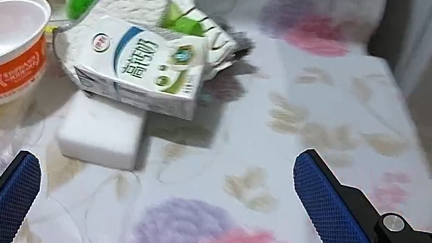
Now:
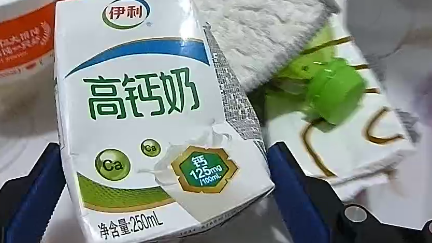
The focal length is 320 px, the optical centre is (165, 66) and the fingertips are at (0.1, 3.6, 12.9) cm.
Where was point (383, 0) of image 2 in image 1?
out of view
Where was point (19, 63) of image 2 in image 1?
[28, 79]
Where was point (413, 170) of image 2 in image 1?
[272, 63]
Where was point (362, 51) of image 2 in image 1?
[204, 11]
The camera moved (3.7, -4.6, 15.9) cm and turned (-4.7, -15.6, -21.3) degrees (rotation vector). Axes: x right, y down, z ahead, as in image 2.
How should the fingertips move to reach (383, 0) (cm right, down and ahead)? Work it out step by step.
Match in image 1: out of view, so can't triangulate
Estimated depth ≈ 21.8 cm
Right of the camera ≈ 18.2 cm
Down from the camera ≈ -5.5 cm
Offset = (right, down, depth) - fingertips = (18.2, -5.5, 21.8) - (0.1, 3.6, 12.9) = (18.1, -9.1, 8.9) cm
Between the fingers? no
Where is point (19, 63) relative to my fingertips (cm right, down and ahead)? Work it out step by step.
Match in image 1: (28, 79)
Lens distortion: significant, but it mostly cancels in the depth
With the camera's turn undone = (28, 79) rotated by (4.7, 15.6, 21.3) degrees = (129, 21)
Shift in x = 129 - 19 = 110 px
Pixels from centre = 129 - 165 = -36 px
Depth = (focal length × move right - pixels from centre × move ahead) / shift = (320 × 3.7 - (-36) × 15.9) / 110 = (1184 - (-572.4)) / 110 = 1756.4 / 110 = 16.0 cm
Right of the camera ≈ -7.8 cm
Down from the camera ≈ -0.1 cm
Offset = (right, down, depth) - fingertips = (-7.8, -0.1, 16.0) - (0.1, 3.6, 12.9) = (-7.9, -3.7, 3.1) cm
Between the fingers? no
